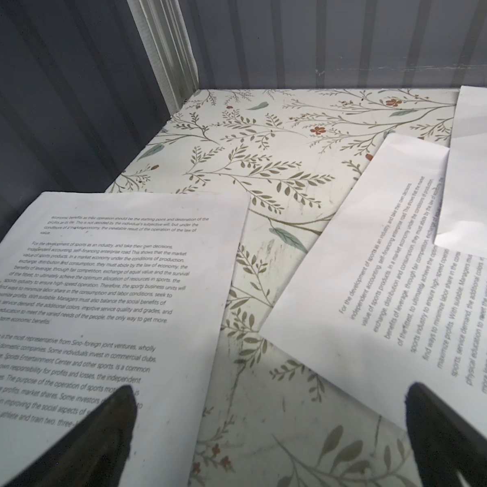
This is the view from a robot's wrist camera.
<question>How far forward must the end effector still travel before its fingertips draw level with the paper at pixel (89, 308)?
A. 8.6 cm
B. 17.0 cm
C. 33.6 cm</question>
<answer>A. 8.6 cm</answer>
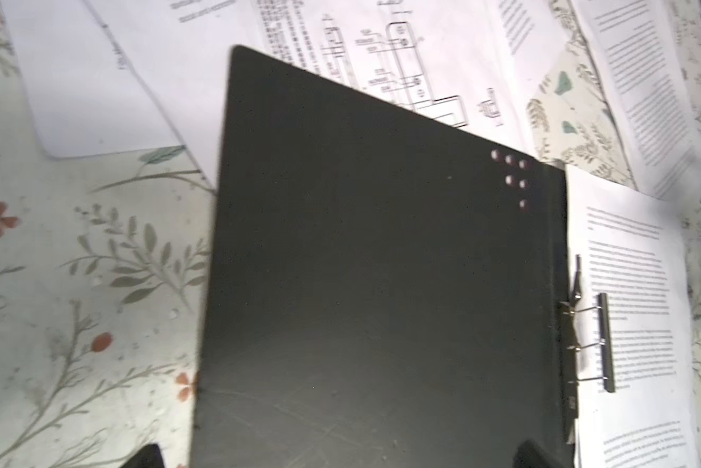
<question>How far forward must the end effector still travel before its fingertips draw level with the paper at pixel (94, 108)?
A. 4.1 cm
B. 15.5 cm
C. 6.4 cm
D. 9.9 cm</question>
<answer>D. 9.9 cm</answer>
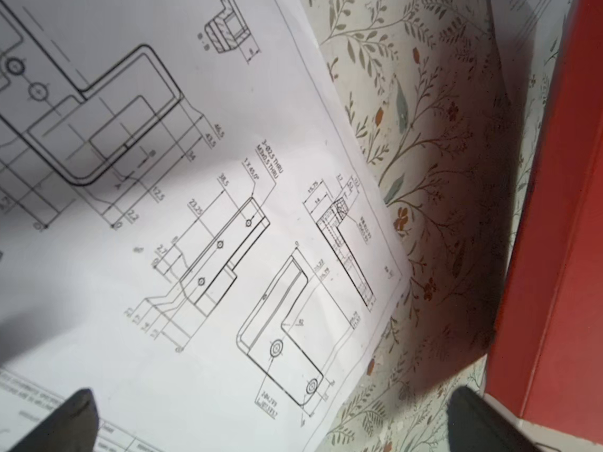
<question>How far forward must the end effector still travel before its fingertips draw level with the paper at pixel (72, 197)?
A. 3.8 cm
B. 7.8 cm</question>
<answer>A. 3.8 cm</answer>
